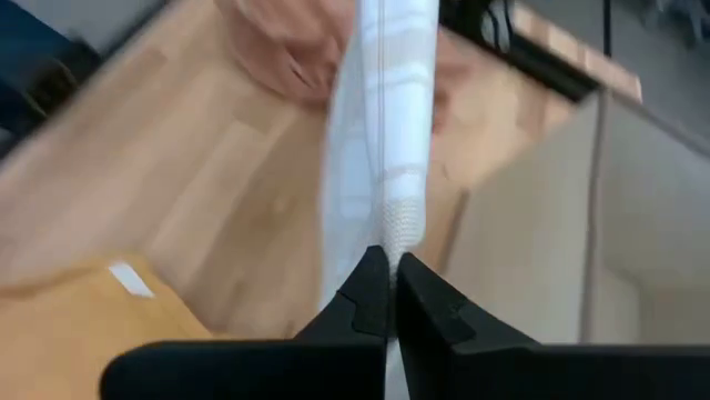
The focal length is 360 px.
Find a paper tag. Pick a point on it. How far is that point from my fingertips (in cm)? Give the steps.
Where the fingertips would meet: at (390, 263), depth ≈ 10.9 cm
Paper tag: at (122, 270), depth ≈ 29.6 cm
Ahead = object depth − fingertip depth = 29.6 − 10.9 = 18.7 cm
Right of the fingertips ≈ -20.5 cm
Down from the fingertips ≈ 3.8 cm
Distance = √(ahead² + right² + down²) = √(18.7² + (-20.5)² + 3.8²) = 28.0 cm
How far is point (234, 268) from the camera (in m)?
0.344
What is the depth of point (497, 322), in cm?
6.5
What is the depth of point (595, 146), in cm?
27.5
